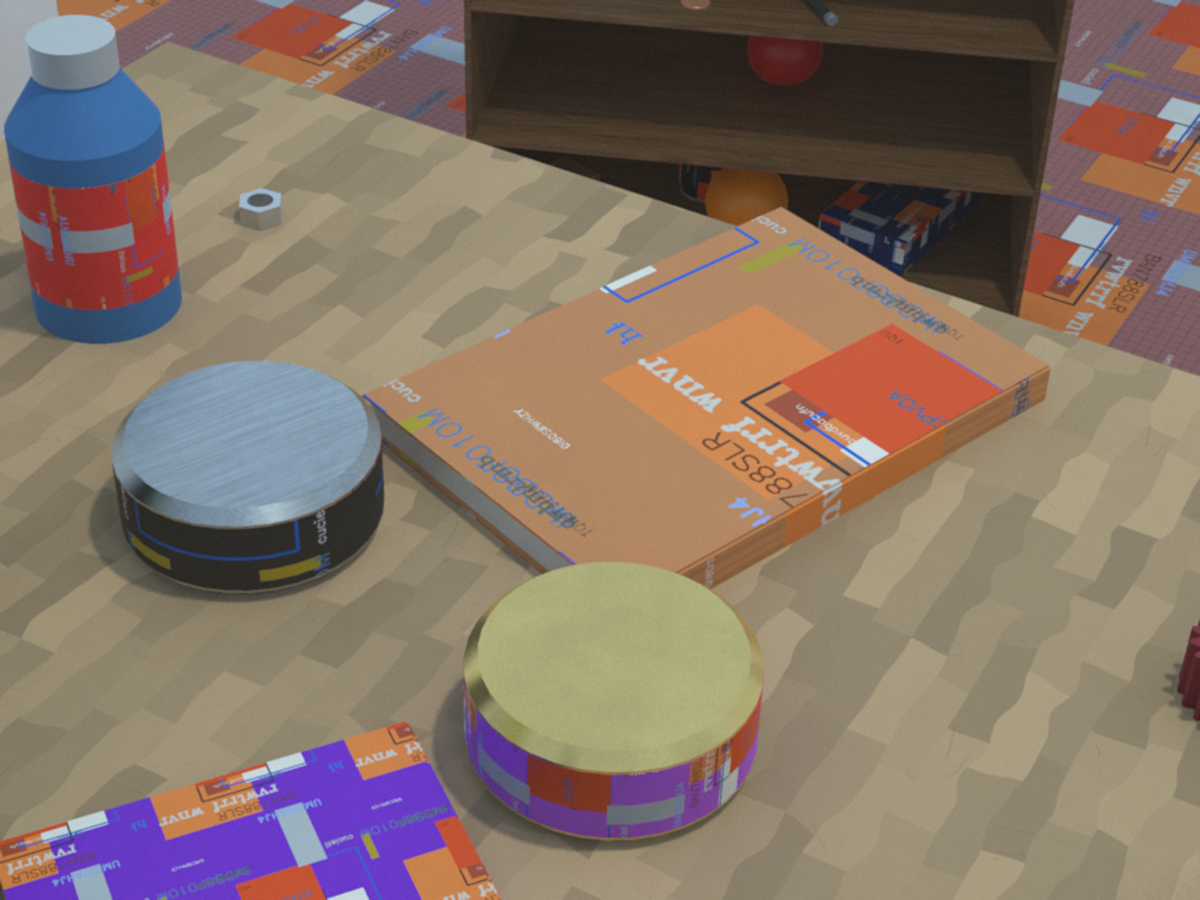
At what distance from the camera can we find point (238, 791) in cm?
58.0

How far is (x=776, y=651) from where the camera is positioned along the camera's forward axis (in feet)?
2.109

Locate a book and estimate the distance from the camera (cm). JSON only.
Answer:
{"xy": [706, 405], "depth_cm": 71.7}

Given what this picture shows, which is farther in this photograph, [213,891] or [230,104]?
[230,104]

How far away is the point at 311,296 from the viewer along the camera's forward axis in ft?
2.593

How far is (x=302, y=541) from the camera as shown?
646mm

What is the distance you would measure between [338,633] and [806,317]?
0.220m

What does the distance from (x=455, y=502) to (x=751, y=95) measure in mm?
1383

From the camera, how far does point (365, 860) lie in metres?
0.561

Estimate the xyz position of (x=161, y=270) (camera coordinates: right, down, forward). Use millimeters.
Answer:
(-159, -65, 760)

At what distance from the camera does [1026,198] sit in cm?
195.6

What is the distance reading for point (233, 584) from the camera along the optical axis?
0.650m

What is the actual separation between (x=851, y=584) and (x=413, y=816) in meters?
0.171

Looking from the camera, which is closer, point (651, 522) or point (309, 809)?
point (309, 809)

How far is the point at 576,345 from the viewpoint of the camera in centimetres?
74.3

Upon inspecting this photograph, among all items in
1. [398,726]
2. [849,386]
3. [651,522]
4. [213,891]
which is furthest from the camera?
[849,386]

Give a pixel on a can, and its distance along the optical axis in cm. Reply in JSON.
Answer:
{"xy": [249, 477], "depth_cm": 64.8}

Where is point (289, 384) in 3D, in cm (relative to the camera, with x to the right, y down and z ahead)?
(-10.2, -2.1, 68.7)

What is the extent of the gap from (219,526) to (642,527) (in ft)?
0.433
